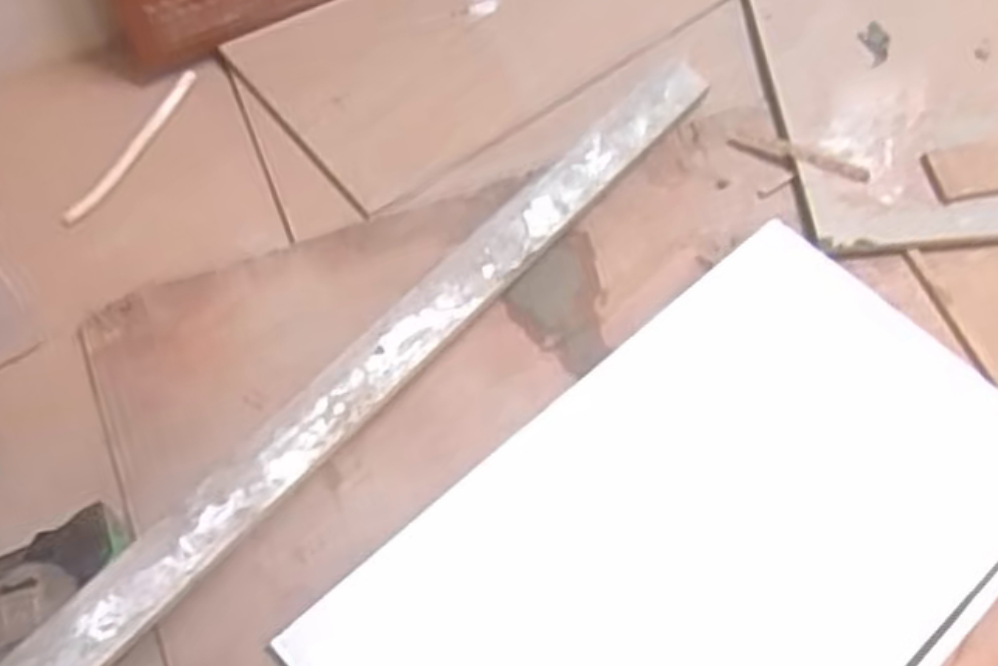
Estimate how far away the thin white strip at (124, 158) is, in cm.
71.3
